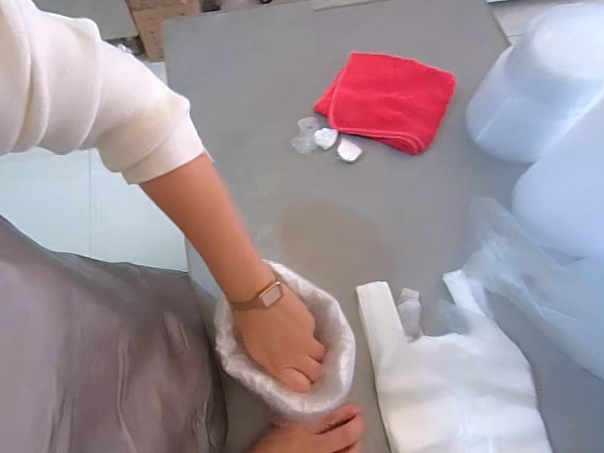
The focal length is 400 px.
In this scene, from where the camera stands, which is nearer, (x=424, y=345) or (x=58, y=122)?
(x=58, y=122)

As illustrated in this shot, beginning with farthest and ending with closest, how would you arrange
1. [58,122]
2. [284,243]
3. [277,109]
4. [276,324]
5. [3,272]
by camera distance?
[277,109] → [284,243] → [276,324] → [58,122] → [3,272]

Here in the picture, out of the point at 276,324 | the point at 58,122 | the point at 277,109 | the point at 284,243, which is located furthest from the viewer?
the point at 277,109

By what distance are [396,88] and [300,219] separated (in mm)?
260

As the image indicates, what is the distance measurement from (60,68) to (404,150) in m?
0.480

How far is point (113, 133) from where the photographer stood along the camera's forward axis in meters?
0.295

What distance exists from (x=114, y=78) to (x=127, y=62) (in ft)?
0.068

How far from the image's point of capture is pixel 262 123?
2.002 feet

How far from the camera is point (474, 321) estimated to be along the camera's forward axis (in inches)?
19.08

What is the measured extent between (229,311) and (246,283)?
5.6 cm

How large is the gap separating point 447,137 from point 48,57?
1.835 ft

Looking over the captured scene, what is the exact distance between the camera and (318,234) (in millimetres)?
567

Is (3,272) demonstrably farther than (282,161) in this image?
No

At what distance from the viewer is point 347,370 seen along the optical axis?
1.314 ft

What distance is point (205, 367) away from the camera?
1.255ft

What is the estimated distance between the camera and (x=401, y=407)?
1.492ft

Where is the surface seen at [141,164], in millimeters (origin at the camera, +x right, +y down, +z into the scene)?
(-129, -50, 312)

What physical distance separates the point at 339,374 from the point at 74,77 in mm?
342

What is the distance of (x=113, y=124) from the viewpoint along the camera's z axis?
28.9 centimetres

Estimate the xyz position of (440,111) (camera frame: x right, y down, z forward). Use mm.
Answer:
(206, -173, 609)

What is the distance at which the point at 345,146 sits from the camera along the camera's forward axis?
0.603 m

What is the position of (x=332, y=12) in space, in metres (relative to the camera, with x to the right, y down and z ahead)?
(0.055, -0.395, 0.743)
